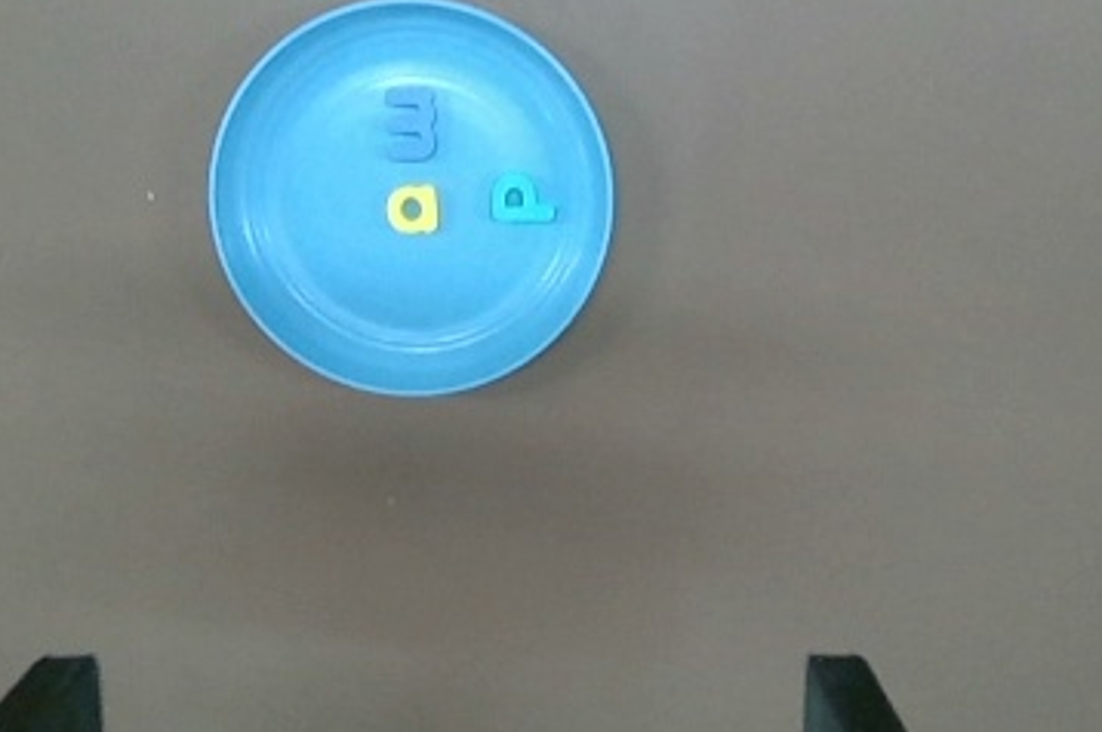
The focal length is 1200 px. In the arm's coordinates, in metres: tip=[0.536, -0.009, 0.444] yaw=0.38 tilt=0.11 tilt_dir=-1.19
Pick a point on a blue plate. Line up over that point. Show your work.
Blue plate: pixel (410, 170)
Going straight down, the gripper lands at: (512, 182)
Error right in the picture ≈ -0.050 m
Error up in the picture ≈ 0.007 m
Picture right, in the arm's axes = (cos(yaw), sin(yaw)) = (cos(0.38), sin(0.38)) = (0.929, 0.371)
Picture up, in the arm's axes = (-sin(yaw), cos(yaw)) = (-0.371, 0.929)
Move = error right × picture right + error up × picture up = -0.050 × (0.929, 0.371) + 0.007 × (-0.371, 0.929) = (-0.049, -0.012) m
New position = tip + move = (0.536, -0.009) + (-0.049, -0.012) = (0.487, -0.021) m
Distance to move = √((-0.049)² + (-0.012)²) = 0.050 m
Lined up before the move (within 0.02 m)? 0.050 ≥ 0.02, so no
